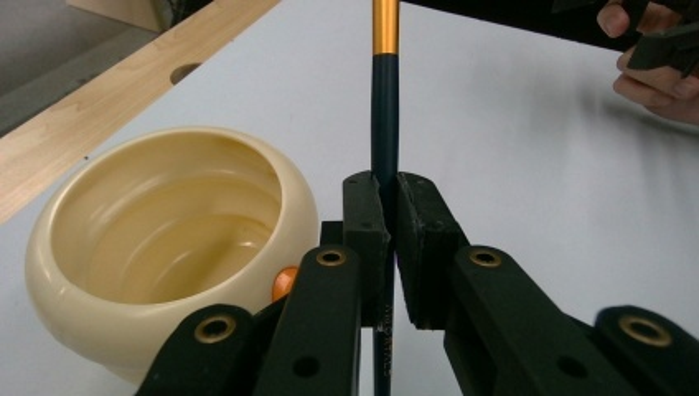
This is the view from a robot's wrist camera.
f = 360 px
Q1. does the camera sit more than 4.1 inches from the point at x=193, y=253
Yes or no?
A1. yes

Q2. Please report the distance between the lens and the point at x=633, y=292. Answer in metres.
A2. The point at x=633, y=292 sits about 0.233 metres away.

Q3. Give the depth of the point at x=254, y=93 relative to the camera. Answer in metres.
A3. Close to 0.334 metres.

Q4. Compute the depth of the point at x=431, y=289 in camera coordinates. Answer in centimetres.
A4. Depth: 8.0 centimetres.

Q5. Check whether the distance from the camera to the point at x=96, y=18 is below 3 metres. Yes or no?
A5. yes

